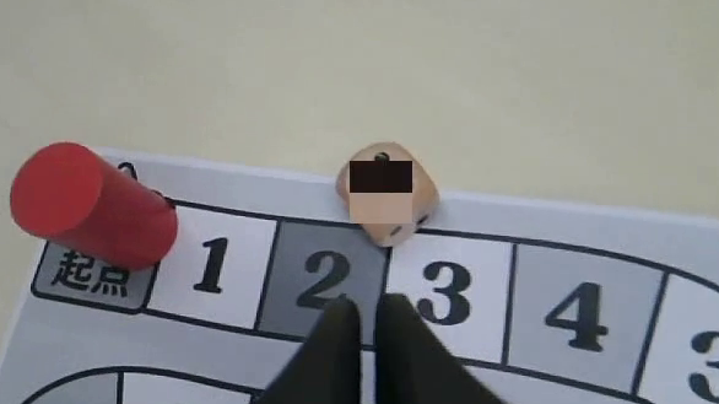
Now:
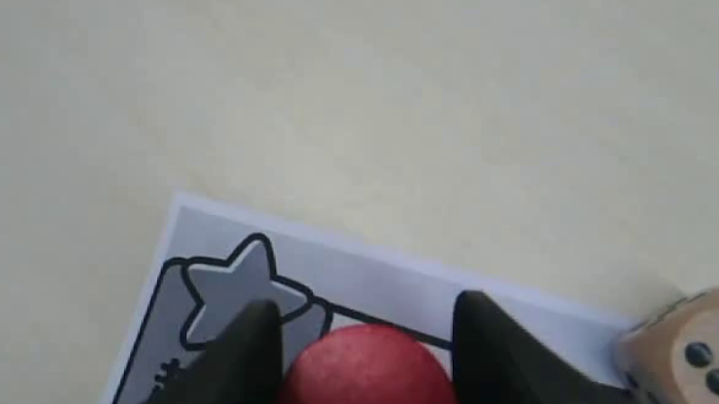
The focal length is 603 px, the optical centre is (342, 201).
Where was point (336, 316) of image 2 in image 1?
[178, 207]
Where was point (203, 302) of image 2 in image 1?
hidden
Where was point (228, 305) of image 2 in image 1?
hidden
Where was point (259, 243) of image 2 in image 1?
[126, 168]
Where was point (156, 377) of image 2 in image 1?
[61, 262]
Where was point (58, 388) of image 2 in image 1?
out of view
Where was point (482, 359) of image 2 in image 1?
on the gripper
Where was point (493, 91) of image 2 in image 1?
[277, 51]
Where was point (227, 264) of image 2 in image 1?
hidden
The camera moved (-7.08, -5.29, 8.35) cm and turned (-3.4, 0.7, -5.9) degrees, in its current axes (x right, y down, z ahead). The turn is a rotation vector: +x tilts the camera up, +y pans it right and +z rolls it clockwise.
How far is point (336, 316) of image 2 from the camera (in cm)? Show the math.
Same point in image 1: (178, 207)
Lens distortion: small
Without the rotation = (178, 207) rotated by (3.4, -0.7, 5.9) degrees = (172, 154)
Shift in x = 172 - 336 = -164 px
Pixels from centre = 172 - 342 = -170 px
Depth = (focal length × move right - pixels from centre × move ahead) / shift = (603 × (-7.08) - (-170) × 8.35) / (-164) = (-4269.24 - (-1419.5)) / (-164) = -2849.74 / (-164) = 17.4 cm
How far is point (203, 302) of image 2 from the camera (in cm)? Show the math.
Same point in image 1: hidden, so can't triangulate
Depth ≈ 18.0 cm
